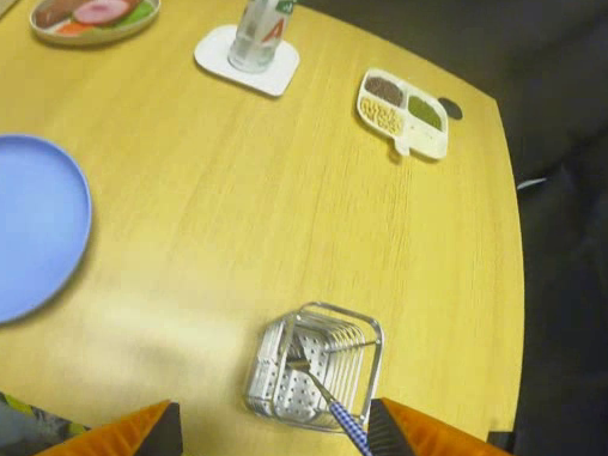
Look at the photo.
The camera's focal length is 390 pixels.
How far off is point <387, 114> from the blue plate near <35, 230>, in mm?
479 millimeters

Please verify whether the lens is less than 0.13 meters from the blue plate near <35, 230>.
no

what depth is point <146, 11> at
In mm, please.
477 millimeters

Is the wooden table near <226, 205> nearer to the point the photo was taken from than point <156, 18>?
yes

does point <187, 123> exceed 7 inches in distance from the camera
yes

